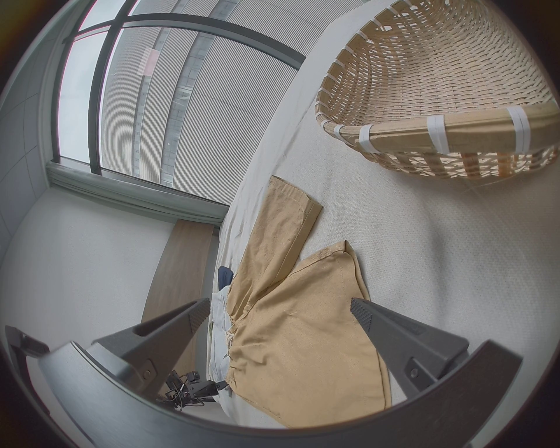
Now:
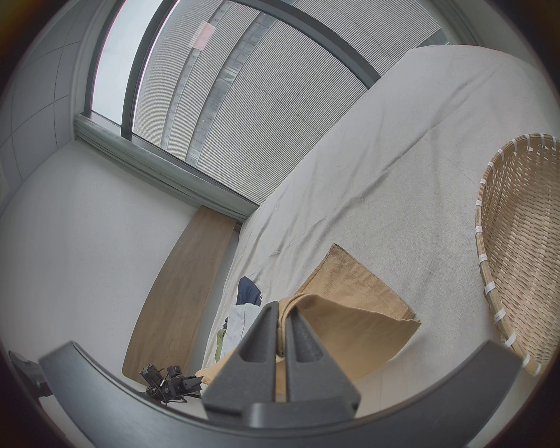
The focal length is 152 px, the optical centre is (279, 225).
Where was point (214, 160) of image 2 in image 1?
[179, 173]
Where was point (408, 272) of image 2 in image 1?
[313, 187]
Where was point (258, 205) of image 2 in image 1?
[229, 205]
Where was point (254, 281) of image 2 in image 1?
[229, 267]
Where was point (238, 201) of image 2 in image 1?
[210, 206]
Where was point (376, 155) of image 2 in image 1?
[294, 119]
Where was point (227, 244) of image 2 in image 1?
[209, 248]
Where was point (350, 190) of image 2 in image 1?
[278, 154]
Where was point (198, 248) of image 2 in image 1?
[182, 258]
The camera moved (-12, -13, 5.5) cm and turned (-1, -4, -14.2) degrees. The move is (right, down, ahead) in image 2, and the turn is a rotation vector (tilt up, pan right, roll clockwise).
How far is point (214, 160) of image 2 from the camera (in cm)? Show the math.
In image 1: (179, 173)
Lens distortion: too large to triangulate
Estimated depth: about 118.5 cm
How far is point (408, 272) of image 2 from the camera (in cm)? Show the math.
In image 1: (313, 187)
Lens distortion: too large to triangulate
Estimated depth: about 19.7 cm
